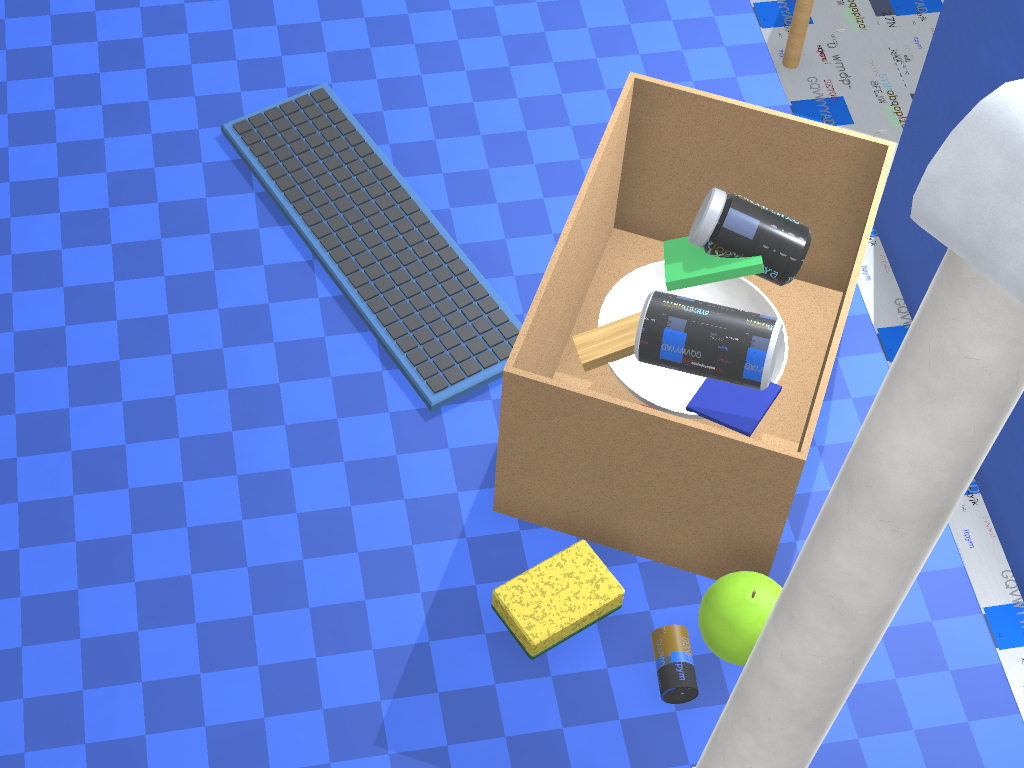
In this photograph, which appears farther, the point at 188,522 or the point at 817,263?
the point at 817,263

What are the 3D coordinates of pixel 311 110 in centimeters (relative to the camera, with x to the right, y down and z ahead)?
(-21.8, -29.7, 194.3)

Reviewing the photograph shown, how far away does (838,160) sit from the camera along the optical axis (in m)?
1.71

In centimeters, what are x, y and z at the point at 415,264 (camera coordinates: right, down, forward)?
(-9.8, -12.2, 182.2)

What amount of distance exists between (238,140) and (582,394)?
0.62 meters

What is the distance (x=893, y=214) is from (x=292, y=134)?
3.683ft

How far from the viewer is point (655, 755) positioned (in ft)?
5.03

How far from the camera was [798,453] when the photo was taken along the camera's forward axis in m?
1.46

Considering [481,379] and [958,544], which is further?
[958,544]

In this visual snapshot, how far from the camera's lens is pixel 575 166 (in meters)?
1.94

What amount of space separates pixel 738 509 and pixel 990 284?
0.67 m

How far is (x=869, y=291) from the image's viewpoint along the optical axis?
8.872 ft

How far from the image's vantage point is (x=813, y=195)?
1.75 metres

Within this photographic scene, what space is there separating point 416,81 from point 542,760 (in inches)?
32.39

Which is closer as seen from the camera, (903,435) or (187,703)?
(903,435)

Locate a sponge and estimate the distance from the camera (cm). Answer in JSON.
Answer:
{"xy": [557, 599], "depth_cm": 158.5}

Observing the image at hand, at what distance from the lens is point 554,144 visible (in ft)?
6.41

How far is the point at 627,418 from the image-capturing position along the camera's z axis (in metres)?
1.49

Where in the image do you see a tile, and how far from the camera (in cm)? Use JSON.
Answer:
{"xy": [733, 404], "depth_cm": 165.2}
